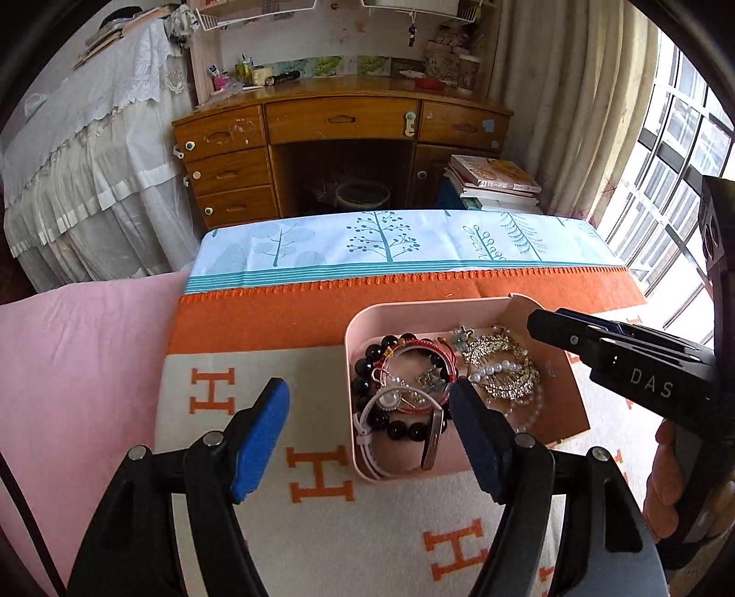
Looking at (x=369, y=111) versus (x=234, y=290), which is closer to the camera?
(x=234, y=290)

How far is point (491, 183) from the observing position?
649mm

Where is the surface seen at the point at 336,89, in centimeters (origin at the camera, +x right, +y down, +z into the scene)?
(-9.3, -70.4, 69.2)

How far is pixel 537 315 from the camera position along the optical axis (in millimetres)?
150

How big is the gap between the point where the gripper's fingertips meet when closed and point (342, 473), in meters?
0.10

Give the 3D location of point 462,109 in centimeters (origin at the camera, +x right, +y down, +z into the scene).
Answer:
(31.7, -66.2, 71.7)

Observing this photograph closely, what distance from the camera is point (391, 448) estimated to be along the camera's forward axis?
190 mm

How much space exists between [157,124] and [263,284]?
0.99 metres

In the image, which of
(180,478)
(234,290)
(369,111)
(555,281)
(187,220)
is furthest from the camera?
(187,220)

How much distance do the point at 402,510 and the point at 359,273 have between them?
0.23m

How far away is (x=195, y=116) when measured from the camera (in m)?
0.63

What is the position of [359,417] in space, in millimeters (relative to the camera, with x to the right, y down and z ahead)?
(-4, 74, 188)

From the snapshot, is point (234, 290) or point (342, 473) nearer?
point (342, 473)

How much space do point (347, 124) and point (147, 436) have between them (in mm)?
946

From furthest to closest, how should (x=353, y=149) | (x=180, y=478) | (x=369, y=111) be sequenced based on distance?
(x=353, y=149), (x=369, y=111), (x=180, y=478)

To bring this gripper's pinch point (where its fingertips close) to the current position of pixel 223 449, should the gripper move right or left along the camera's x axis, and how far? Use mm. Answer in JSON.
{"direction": "left", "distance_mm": 42}

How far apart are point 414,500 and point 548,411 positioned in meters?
0.13

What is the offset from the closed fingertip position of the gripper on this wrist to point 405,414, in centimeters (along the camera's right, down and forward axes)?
(3.0, 4.3, 7.0)

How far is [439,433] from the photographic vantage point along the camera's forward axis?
0.542 feet

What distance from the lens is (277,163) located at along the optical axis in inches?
34.80

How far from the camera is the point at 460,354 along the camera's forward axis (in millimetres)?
235

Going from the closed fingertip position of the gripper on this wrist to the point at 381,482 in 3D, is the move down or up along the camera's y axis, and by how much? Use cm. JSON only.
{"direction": "down", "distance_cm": 8.8}

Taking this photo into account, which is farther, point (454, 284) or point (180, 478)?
point (454, 284)

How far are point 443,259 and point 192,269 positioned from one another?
303 millimetres

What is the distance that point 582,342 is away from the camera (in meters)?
0.12

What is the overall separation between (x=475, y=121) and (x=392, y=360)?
931 millimetres

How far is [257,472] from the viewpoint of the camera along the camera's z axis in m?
0.07
